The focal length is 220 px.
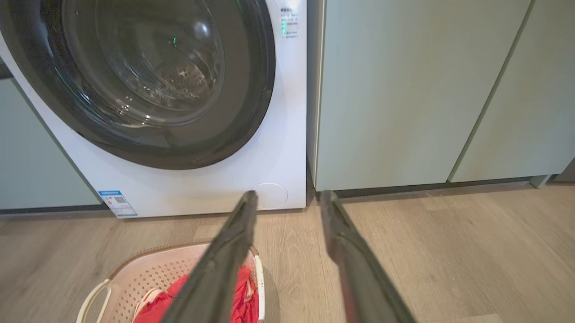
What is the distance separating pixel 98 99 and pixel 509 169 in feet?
3.766

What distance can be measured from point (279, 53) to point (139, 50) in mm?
273

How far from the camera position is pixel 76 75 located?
428 mm

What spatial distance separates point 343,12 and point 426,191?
640 millimetres

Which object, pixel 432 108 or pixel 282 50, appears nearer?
pixel 282 50

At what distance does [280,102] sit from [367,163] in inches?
11.98

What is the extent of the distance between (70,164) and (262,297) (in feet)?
2.004

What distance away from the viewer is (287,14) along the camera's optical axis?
0.384 metres

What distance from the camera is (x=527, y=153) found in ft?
2.103

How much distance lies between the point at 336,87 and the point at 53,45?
1.804ft

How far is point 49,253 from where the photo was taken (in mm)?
633

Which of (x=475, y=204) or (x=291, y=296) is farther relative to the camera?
(x=475, y=204)

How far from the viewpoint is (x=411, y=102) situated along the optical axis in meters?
0.513

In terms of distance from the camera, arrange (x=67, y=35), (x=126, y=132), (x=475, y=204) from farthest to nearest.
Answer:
(x=475, y=204) > (x=126, y=132) > (x=67, y=35)

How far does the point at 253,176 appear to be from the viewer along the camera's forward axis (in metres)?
0.598

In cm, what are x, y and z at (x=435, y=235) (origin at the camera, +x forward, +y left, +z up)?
(60.9, -42.2, -21.3)

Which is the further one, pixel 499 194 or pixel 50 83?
pixel 499 194

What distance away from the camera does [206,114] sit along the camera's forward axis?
475mm

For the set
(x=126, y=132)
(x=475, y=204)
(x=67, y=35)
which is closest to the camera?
(x=67, y=35)

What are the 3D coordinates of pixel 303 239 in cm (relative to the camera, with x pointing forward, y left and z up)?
(62.9, -5.2, -22.6)

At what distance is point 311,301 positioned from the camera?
49.6 centimetres

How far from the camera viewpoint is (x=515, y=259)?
530 millimetres

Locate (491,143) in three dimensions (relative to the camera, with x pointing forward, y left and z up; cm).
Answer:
(60.6, -58.8, 4.7)
